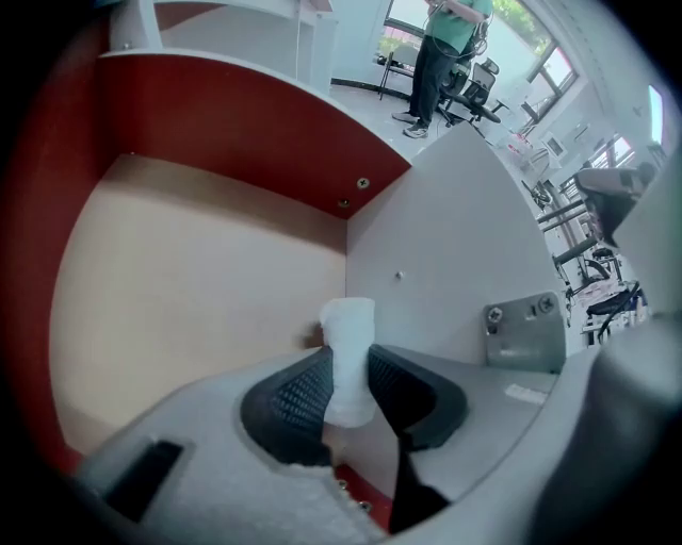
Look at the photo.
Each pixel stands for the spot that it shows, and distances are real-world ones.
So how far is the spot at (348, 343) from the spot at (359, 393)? approx. 3.7 centimeters
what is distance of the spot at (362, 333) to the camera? approx. 10.0 centimeters
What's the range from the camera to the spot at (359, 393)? approx. 9.2 centimeters
